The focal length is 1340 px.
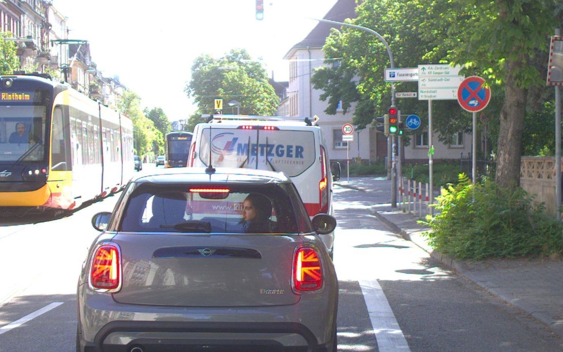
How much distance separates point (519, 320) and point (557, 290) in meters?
2.78

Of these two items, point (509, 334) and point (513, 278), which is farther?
point (513, 278)

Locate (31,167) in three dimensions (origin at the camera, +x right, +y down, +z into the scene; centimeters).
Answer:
(-581, -19, 3109)

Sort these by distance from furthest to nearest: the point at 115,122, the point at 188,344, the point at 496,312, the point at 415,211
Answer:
the point at 115,122 → the point at 415,211 → the point at 496,312 → the point at 188,344

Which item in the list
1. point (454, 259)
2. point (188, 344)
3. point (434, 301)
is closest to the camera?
point (188, 344)

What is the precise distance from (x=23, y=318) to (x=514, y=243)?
31.1ft

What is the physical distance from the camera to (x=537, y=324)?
1319 cm

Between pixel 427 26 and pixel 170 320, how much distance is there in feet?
167

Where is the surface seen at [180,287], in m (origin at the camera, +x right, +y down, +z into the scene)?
(-0.61, 0.67, 8.19)

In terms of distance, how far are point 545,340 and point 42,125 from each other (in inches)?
904

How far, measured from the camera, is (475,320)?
13.2m

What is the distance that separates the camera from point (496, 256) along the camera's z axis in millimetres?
19956

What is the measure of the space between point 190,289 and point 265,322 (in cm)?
52

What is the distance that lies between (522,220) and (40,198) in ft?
47.0

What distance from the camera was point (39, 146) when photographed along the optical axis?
104 ft

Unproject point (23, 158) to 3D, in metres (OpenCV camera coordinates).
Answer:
(-6.06, -0.39, 31.41)

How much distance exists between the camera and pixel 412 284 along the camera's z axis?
668 inches

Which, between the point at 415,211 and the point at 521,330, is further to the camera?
the point at 415,211

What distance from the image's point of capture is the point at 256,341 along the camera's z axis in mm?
8221

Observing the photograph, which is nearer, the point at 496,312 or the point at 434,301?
the point at 496,312

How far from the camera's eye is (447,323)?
13.0 metres

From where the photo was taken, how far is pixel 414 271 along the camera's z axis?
18.9 meters

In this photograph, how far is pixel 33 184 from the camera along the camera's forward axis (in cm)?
3122
